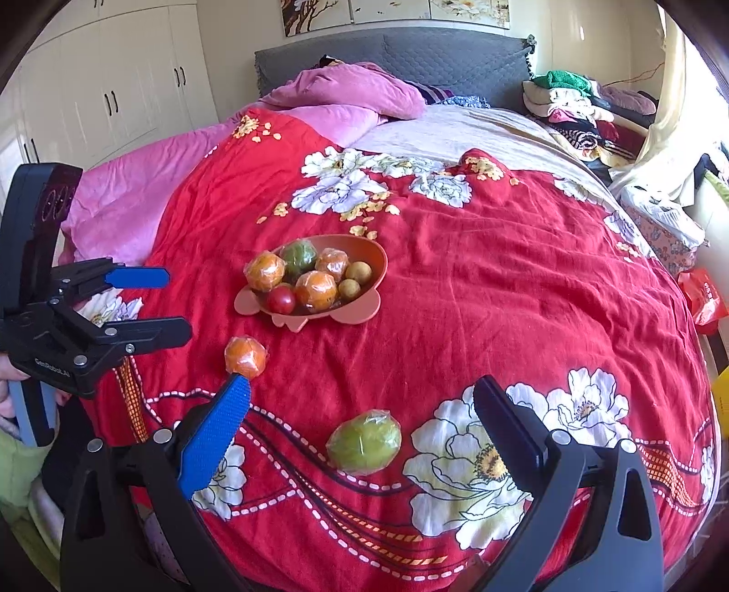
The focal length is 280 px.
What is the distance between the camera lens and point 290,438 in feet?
0.625

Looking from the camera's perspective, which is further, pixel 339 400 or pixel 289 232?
pixel 289 232

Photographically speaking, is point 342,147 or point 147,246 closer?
point 147,246

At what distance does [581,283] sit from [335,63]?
81.25 inches

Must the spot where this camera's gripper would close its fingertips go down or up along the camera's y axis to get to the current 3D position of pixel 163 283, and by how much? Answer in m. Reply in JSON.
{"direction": "up", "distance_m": 0.051}

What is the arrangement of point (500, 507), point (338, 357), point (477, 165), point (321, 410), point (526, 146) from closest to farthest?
point (500, 507), point (321, 410), point (338, 357), point (477, 165), point (526, 146)

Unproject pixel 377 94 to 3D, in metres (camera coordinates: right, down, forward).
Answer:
(0.058, -0.735, 0.796)

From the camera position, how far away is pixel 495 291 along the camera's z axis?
0.262 meters

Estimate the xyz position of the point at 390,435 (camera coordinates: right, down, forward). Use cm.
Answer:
(1.9, 8.6, 16.3)

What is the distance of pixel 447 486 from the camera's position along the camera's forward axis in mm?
145

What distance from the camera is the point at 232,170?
17.34 inches

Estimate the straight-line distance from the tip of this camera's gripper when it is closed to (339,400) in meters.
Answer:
0.094

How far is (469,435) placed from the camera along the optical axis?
0.544 feet

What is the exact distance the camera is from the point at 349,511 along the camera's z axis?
15.0 cm

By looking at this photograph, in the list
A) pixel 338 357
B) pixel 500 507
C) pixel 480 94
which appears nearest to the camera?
pixel 500 507

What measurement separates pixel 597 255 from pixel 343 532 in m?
0.407

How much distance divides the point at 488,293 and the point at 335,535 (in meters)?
0.251

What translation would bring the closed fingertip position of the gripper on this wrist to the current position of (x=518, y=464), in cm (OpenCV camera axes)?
(4.8, 1.4, -6.4)

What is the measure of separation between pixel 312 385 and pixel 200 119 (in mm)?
2988

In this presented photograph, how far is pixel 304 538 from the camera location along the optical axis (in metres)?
0.137

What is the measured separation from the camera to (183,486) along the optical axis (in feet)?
0.176

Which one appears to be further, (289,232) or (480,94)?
(480,94)

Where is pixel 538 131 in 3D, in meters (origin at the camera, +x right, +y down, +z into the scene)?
(0.759, -0.723, 0.851)

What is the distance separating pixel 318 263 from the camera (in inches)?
11.34

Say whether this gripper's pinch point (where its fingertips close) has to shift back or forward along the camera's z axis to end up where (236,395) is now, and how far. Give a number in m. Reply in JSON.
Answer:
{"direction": "back", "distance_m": 0.030}

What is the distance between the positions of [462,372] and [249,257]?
0.286 metres

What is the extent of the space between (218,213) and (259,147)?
156mm
